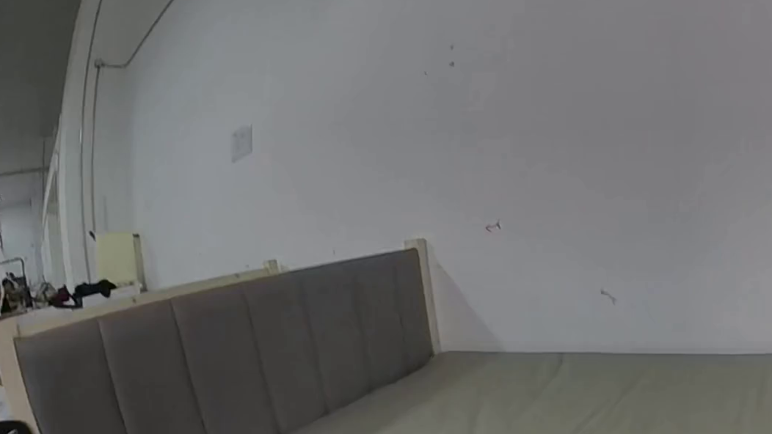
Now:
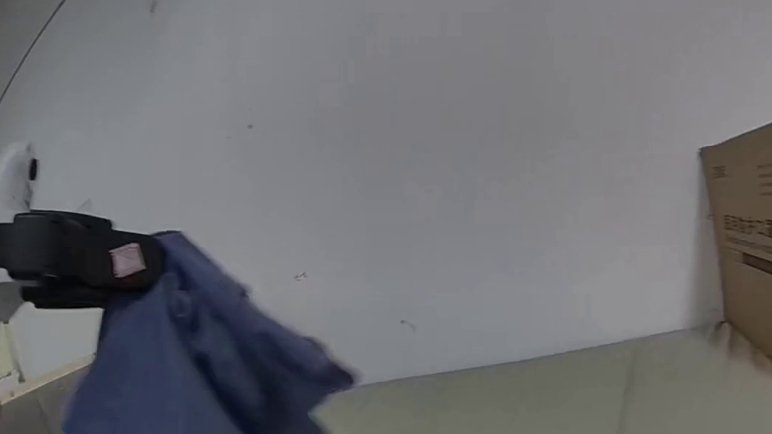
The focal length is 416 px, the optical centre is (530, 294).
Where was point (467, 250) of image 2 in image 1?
[688, 227]
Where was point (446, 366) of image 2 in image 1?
[638, 348]
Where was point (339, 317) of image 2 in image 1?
[528, 276]
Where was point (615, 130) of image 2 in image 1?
out of view
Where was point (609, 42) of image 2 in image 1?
out of view
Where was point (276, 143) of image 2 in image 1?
[481, 83]
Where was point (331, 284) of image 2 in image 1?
[526, 239]
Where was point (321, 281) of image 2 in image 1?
[514, 235]
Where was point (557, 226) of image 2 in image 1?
out of view
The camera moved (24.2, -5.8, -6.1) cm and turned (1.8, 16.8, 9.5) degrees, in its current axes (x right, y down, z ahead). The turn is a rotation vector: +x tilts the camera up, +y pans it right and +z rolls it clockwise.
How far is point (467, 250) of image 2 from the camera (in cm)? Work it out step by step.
Match in image 1: (688, 227)
Lens distortion: too large to triangulate
Depth by eye: about 116.2 cm
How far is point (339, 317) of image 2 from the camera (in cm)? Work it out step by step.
Match in image 1: (528, 276)
Lens distortion: too large to triangulate
Depth by eye: about 123.3 cm
